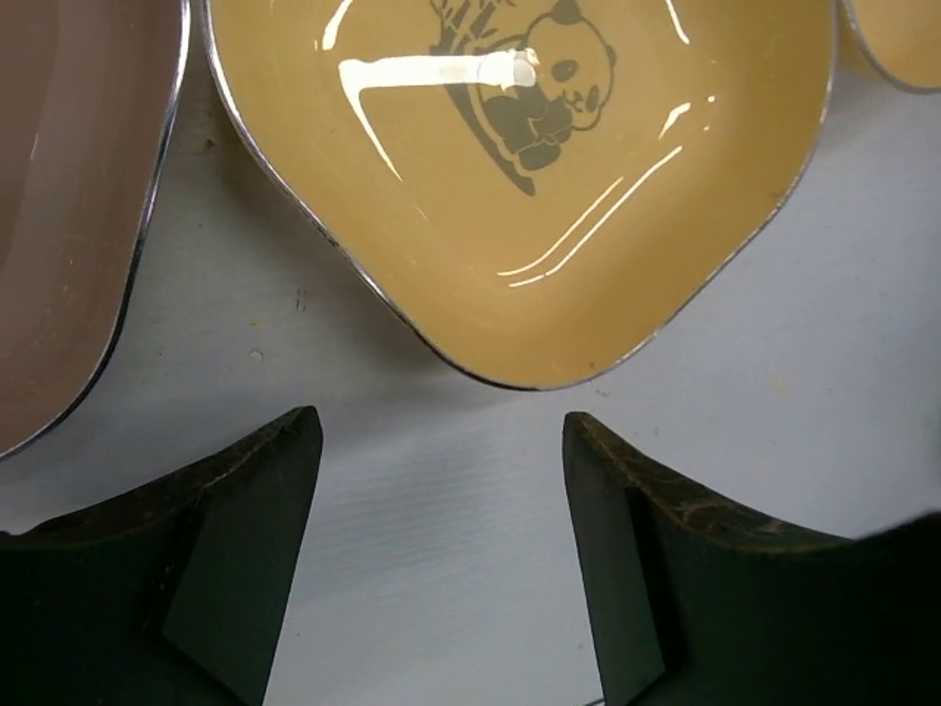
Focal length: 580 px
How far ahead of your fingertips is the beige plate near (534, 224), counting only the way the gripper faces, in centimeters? 6.3 cm
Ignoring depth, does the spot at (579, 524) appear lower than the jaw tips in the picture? yes
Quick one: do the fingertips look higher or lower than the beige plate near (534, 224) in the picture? lower
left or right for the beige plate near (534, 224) right
